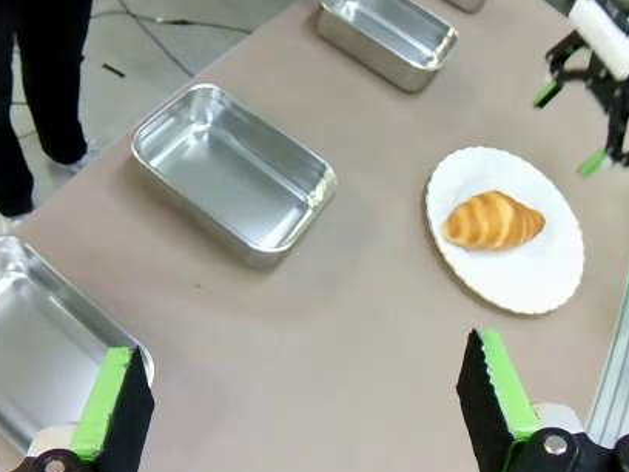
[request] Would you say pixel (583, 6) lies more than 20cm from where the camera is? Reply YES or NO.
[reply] YES
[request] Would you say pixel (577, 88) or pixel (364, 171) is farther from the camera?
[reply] Pixel (577, 88)
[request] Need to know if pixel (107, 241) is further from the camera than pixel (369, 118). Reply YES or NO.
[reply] NO
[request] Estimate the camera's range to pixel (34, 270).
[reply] ~43.3cm
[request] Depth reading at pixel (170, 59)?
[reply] ~180.5cm
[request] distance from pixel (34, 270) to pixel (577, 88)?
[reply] ~85.1cm
